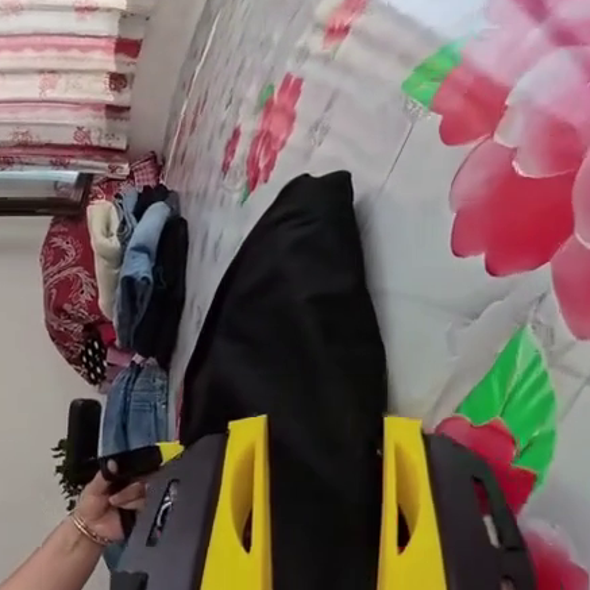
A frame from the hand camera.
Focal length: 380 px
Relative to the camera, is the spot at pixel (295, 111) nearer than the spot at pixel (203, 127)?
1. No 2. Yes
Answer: 2
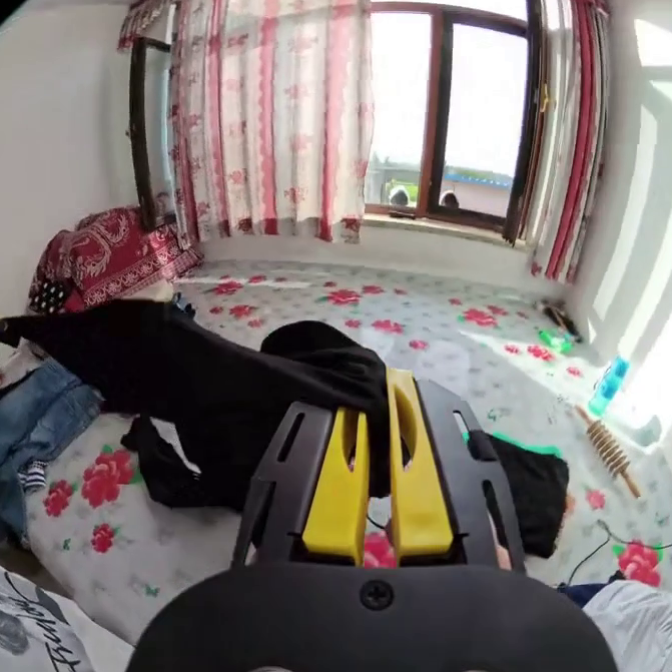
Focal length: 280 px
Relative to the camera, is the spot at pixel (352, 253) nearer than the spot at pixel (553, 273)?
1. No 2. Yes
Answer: 1
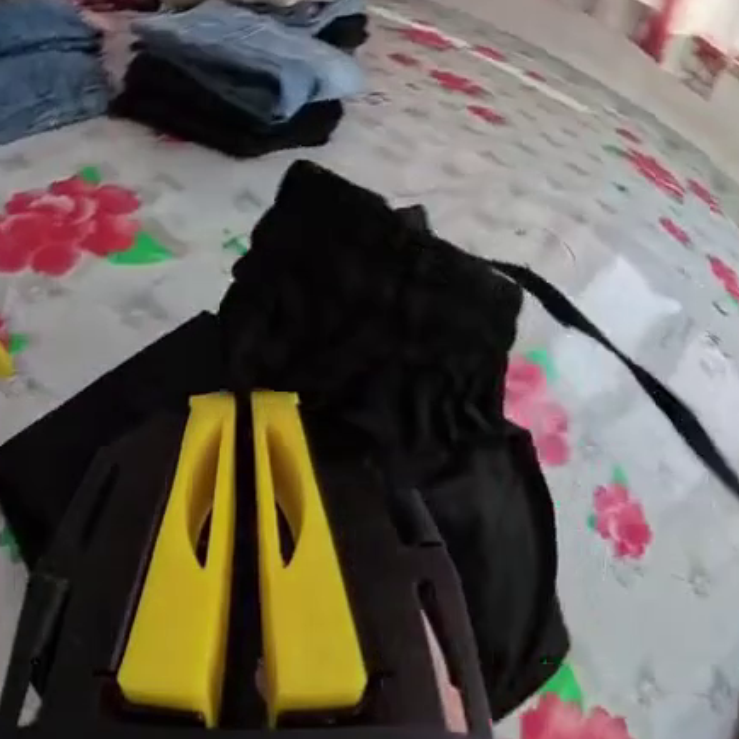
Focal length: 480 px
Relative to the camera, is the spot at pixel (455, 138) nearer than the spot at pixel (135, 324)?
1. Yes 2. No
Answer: 2
